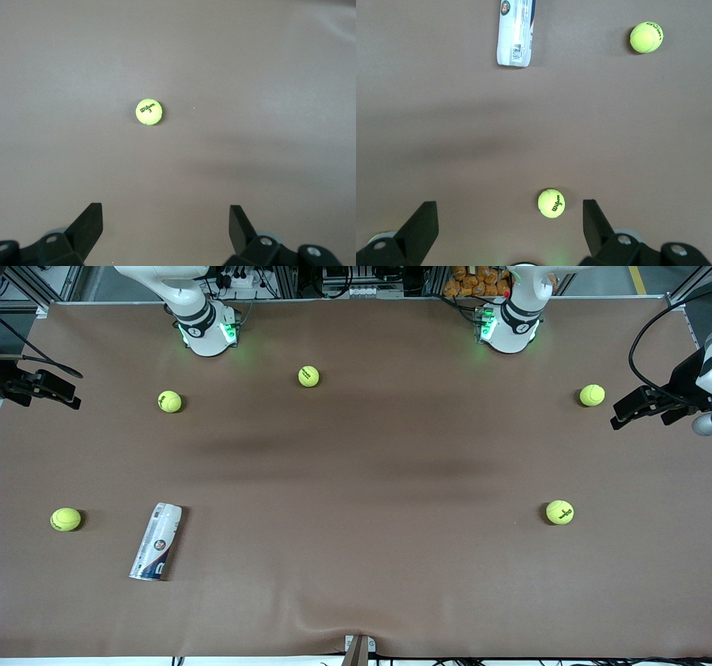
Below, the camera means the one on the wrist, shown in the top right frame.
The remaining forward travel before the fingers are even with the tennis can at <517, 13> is 0.372 m.
